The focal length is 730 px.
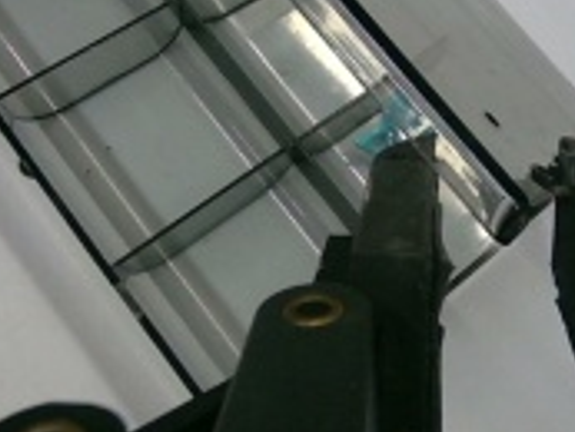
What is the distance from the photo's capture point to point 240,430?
59 mm

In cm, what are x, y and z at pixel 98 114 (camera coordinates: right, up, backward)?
(-5.8, 3.3, -24.3)

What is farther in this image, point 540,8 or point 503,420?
point 540,8

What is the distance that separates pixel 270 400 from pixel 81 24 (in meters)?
0.217

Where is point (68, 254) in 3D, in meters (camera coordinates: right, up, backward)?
(-0.063, -0.011, -0.233)

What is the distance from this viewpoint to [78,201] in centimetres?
23.7

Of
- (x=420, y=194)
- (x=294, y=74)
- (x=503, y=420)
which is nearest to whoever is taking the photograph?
(x=420, y=194)

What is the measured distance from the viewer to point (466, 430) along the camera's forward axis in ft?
0.717

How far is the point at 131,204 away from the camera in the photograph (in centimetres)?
23.6

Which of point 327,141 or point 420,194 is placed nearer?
point 420,194

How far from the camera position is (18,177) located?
0.239m

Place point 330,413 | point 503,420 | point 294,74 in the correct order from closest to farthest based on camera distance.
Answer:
point 330,413, point 503,420, point 294,74

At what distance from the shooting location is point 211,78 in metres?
0.246

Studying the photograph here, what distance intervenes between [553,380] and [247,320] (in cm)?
9.7

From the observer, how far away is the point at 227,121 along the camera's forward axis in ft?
0.796

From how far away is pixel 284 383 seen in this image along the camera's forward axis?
63 mm

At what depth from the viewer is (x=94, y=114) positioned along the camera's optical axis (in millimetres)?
244

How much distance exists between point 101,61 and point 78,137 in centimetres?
2.6

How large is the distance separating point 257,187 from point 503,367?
3.75 inches

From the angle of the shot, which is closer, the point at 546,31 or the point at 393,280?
the point at 393,280

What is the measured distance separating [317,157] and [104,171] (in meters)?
0.065

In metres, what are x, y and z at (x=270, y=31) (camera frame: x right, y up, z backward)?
(-0.005, 0.064, -0.251)

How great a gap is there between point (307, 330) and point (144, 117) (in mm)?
185
